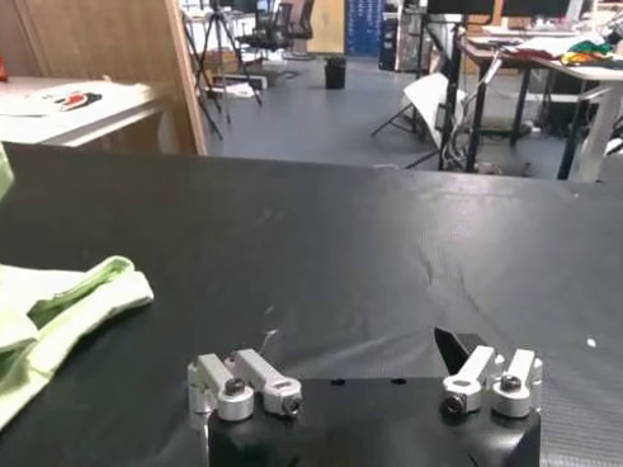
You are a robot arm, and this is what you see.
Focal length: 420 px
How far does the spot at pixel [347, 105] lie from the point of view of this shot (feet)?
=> 14.6
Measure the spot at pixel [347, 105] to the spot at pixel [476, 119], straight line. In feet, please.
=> 8.4
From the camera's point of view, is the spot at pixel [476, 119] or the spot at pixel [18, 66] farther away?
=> spot at pixel [476, 119]
